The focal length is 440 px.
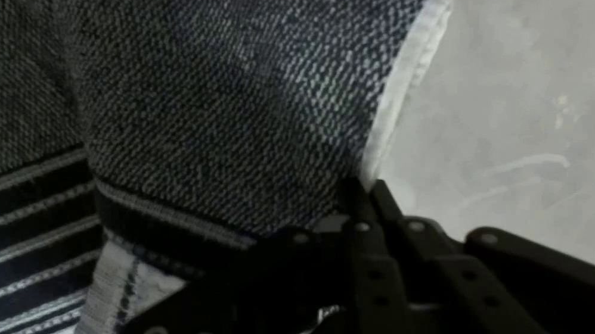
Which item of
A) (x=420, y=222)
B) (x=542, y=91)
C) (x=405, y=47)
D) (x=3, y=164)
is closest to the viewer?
(x=420, y=222)

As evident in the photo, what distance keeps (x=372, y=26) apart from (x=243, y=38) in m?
0.051

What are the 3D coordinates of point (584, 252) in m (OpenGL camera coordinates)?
(0.216, -0.065, -0.336)

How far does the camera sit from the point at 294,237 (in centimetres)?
11.9

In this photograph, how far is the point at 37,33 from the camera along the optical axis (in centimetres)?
22.0

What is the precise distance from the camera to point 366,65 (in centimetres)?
16.3

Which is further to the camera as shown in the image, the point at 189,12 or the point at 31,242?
the point at 31,242

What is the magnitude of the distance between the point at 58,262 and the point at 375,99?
21.1 centimetres

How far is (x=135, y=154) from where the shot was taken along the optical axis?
182 millimetres

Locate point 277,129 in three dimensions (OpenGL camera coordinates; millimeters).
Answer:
(-8, 15, -171)

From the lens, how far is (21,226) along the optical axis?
0.248 meters

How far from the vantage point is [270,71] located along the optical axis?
171 mm

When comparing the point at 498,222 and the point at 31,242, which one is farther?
the point at 498,222

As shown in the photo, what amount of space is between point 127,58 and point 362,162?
0.108m

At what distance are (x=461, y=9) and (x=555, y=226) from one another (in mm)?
174

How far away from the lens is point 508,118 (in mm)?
309

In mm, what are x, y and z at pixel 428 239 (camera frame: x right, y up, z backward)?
(37, -20, -123)

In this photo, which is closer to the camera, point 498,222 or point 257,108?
point 257,108

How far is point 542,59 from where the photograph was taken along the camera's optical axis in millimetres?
306

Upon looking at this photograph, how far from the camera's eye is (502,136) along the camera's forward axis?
310mm

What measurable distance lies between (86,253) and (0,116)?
0.295 feet

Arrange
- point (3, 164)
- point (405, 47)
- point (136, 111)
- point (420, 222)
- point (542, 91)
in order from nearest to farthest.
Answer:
point (420, 222) < point (405, 47) < point (136, 111) < point (3, 164) < point (542, 91)
